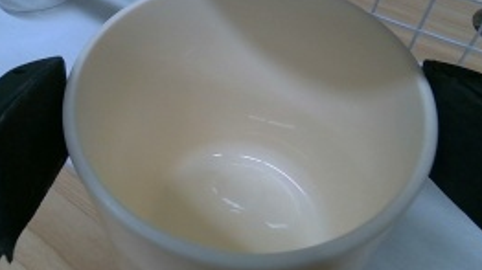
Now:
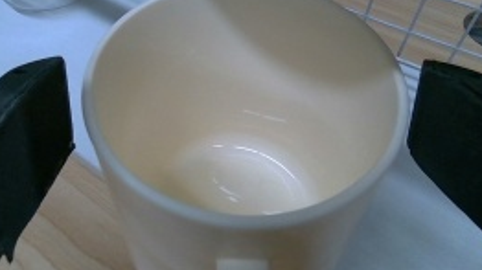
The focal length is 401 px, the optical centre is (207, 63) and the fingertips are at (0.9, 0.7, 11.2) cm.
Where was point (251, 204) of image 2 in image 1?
[254, 216]
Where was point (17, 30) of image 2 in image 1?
[6, 32]
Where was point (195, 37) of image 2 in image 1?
[193, 40]
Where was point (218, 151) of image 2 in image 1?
[217, 160]
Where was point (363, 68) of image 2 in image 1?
[381, 74]
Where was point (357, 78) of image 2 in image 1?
[375, 84]
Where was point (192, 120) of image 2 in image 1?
[191, 129]
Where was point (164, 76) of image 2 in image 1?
[160, 82]
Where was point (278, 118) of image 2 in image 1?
[286, 124]
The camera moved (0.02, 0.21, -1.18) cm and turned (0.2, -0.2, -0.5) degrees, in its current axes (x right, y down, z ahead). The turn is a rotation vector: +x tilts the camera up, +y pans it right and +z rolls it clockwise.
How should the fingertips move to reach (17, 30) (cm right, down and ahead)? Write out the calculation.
Same point in image 1: (6, 32)
Lens distortion: small
With the camera's turn undone = (6, 32) rotated by (-0.2, 0.2, 0.5) degrees = (8, 32)
Shift in x = 8 - 17 = -9 px, too small to triangulate
Estimated depth ~ 25.8 cm
Right of the camera = (x - centre x) * depth / focal length = (17 - 207) * 25.8 / 401 = -12.2 cm
Down from the camera = (y - centre y) * depth / focal length = (30 - 63) * 25.8 / 401 = -2.1 cm
Offset = (right, down, depth) - fingertips = (-12.2, -2.1, 25.8) - (0.9, 0.7, 11.2) = (-13.1, -2.8, 14.6) cm
Would the fingertips close on that exact spot? no
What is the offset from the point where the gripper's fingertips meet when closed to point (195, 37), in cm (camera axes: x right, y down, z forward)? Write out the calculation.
Same point in image 1: (193, 40)
Lens distortion: small
With the camera's turn undone = (193, 40) rotated by (-0.2, 0.2, 0.5) degrees = (195, 41)
Shift in y = 41 - 37 = 4 px, too small to triangulate
Estimated depth ~ 13.3 cm
Right of the camera = (x - centre x) * depth / focal length = (195 - 207) * 13.3 / 401 = -0.4 cm
Down from the camera = (y - centre y) * depth / focal length = (37 - 63) * 13.3 / 401 = -0.9 cm
Offset = (right, down, depth) - fingertips = (-0.4, -0.9, 13.3) - (0.9, 0.7, 11.2) = (-1.3, -1.6, 2.1) cm
Would the fingertips close on that exact spot? no
